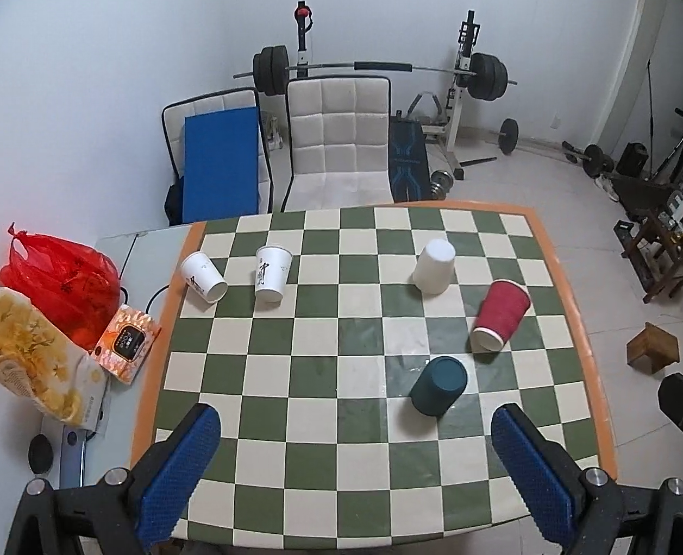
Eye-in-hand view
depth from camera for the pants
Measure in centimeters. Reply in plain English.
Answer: The camera can't see the pants from here.
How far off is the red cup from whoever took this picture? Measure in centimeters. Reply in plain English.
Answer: 52.0 centimetres from the camera.
